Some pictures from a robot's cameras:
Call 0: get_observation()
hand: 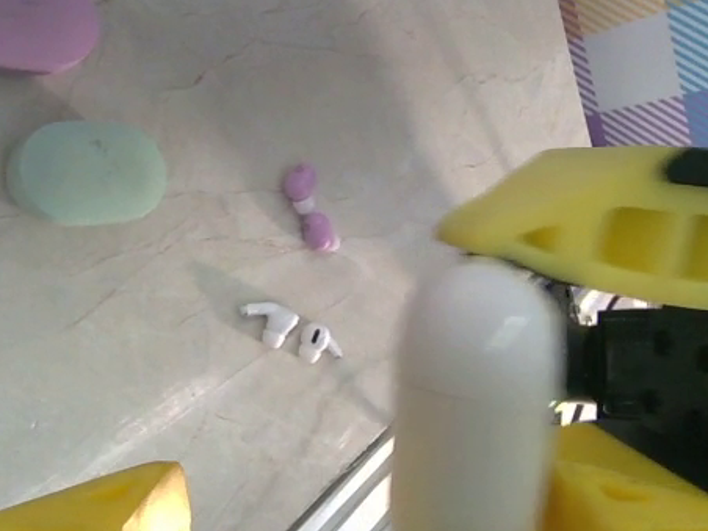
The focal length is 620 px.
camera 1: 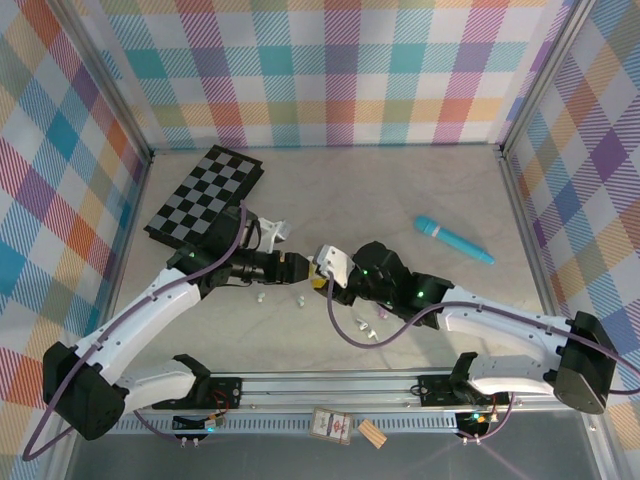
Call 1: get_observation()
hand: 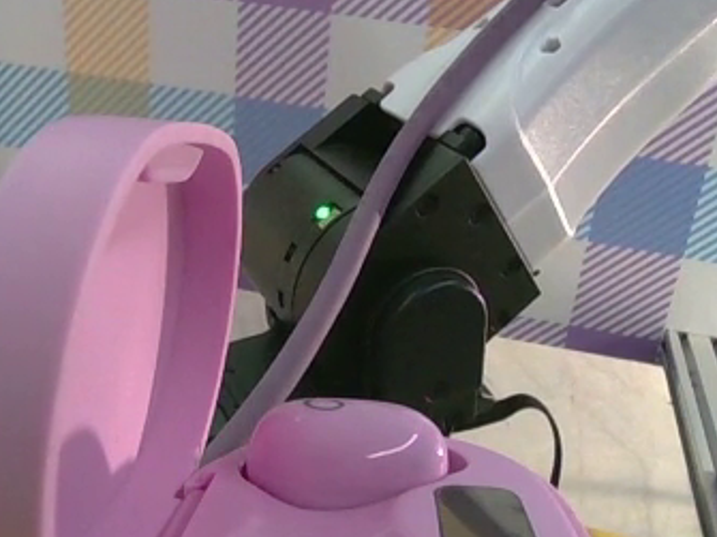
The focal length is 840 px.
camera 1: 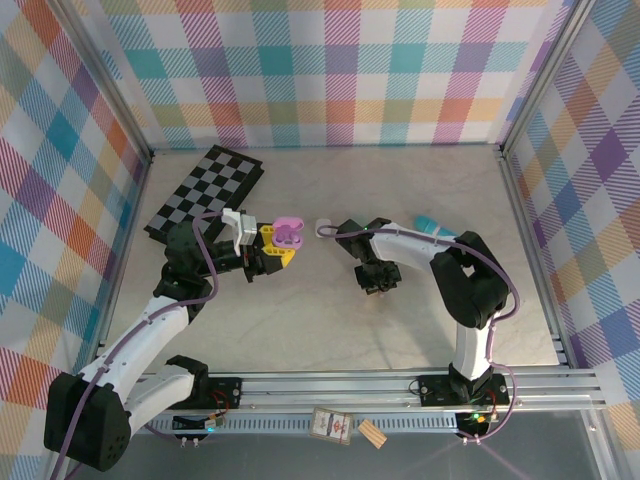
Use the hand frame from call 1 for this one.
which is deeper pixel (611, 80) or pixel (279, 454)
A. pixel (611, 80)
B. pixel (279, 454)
A
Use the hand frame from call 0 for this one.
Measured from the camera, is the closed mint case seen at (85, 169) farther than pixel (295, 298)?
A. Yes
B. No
B
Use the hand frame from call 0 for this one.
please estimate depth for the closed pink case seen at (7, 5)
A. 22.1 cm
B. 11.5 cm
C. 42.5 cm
A
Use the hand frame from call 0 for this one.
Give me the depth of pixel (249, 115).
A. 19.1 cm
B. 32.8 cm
B
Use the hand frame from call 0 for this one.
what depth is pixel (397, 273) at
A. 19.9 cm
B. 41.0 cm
B
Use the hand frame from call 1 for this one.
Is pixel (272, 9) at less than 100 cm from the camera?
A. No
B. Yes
B
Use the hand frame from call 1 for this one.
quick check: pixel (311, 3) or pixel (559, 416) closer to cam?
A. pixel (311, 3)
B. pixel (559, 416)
B
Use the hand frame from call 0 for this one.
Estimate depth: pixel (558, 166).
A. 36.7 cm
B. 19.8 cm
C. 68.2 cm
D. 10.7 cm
D
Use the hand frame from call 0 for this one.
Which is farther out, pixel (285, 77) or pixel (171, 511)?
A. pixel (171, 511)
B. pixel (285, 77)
B
